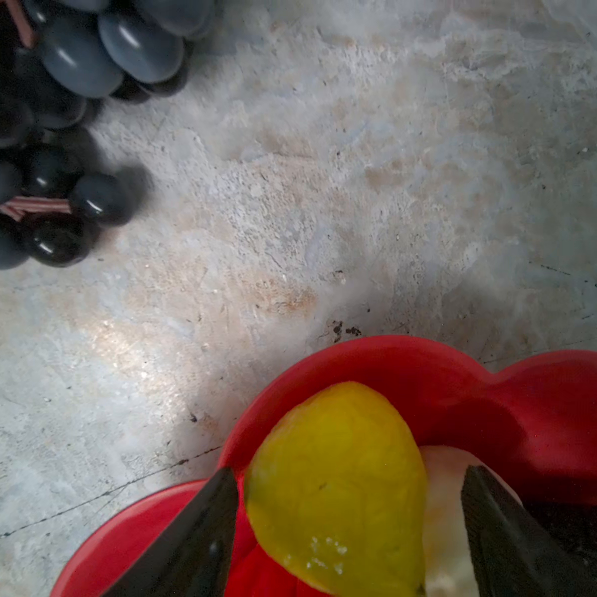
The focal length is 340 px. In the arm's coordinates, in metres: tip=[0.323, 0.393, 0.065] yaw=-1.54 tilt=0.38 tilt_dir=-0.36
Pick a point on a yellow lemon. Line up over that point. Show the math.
Yellow lemon: pixel (334, 494)
Where the gripper would land: (346, 486)
Gap right in the image ≈ -0.006 m
Gap up in the image ≈ 0.009 m (measured in the arm's xy plane; from this camera angle, the point appears below the landing spot)
Image right, in the arm's axes = (cos(yaw), sin(yaw)) = (cos(-1.54), sin(-1.54)) = (0.031, -1.000)
Image up, in the arm's axes = (-sin(yaw), cos(yaw)) = (1.000, 0.031)
Move = gap right * image right + gap up * image up = -0.006 * (0.031, -1.000) + 0.009 * (1.000, 0.031) = (0.009, 0.006) m
Goal = tip + move = (0.323, 0.393) + (0.009, 0.006) = (0.332, 0.399) m
Length of the move = sqrt(0.009^2 + 0.006^2) = 0.011 m
Lined up before moving (within 0.02 m)? 0.011 < 0.02, so yes
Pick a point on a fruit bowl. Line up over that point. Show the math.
Fruit bowl: pixel (566, 421)
Where the gripper would land: (346, 486)
Gap right in the image ≈ 0.088 m
Gap up in the image ≈ 0.002 m
Image right, in the arm's axes = (cos(yaw), sin(yaw)) = (cos(-1.54), sin(-1.54)) = (0.031, -1.000)
Image up, in the arm's axes = (-sin(yaw), cos(yaw)) = (1.000, 0.031)
Move = gap right * image right + gap up * image up = 0.088 * (0.031, -1.000) + 0.002 * (1.000, 0.031) = (0.005, -0.088) m
Goal = tip + move = (0.323, 0.393) + (0.005, -0.088) = (0.328, 0.305) m
Length of the move = sqrt(0.005^2 + (-0.088)^2) = 0.088 m
Lined up before moving (within 0.02 m)? 0.088 >= 0.02, so no
